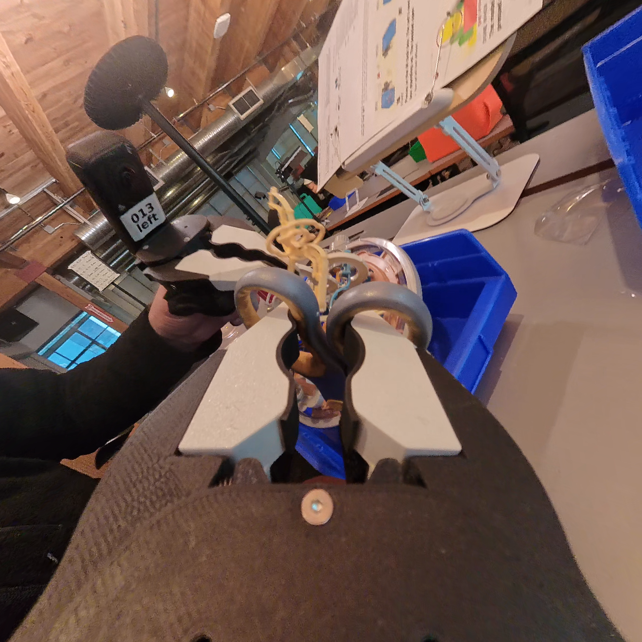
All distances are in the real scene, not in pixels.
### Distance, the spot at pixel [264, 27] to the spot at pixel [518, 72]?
516.2 cm

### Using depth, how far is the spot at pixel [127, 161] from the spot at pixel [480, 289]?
31.2 cm

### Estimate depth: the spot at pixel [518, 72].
99.9 cm

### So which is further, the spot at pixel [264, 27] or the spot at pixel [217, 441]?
The spot at pixel [264, 27]

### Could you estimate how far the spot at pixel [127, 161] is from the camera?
20.7 cm

